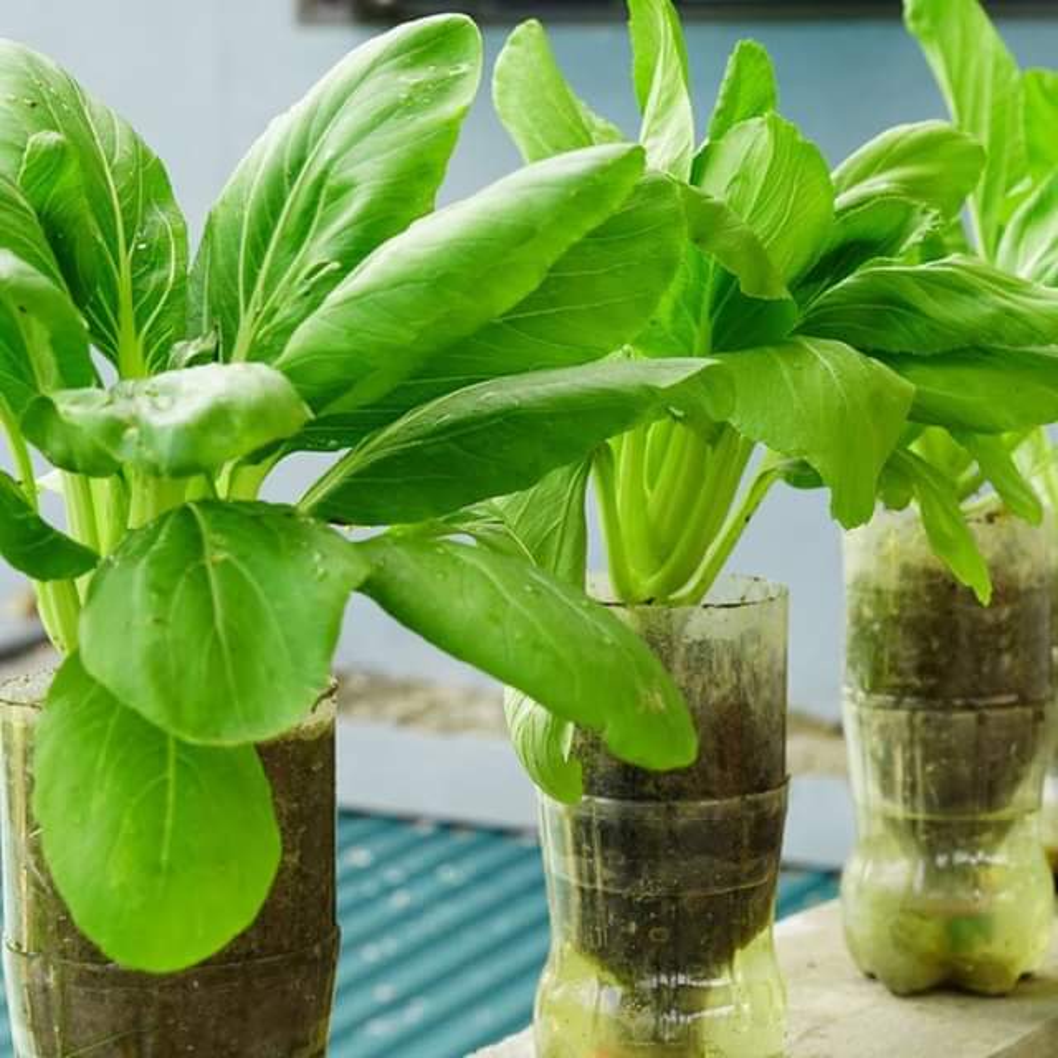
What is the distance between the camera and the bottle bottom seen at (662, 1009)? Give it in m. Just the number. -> 1.146
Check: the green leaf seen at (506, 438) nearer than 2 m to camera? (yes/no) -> Yes
